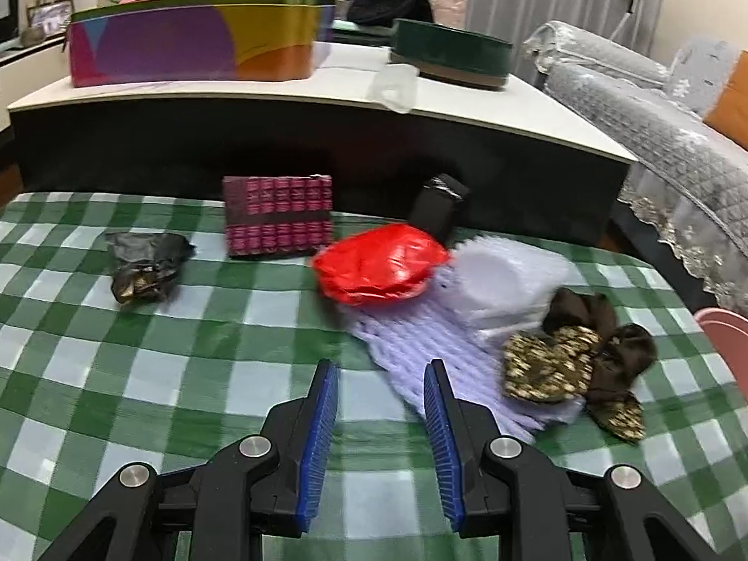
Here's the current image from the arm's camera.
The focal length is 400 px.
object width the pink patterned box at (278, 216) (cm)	7.6
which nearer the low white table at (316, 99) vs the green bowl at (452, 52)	low white table
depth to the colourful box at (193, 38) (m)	0.259
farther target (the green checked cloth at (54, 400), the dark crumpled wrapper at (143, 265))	dark crumpled wrapper
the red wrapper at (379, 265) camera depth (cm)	22.7
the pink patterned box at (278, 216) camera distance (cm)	27.1
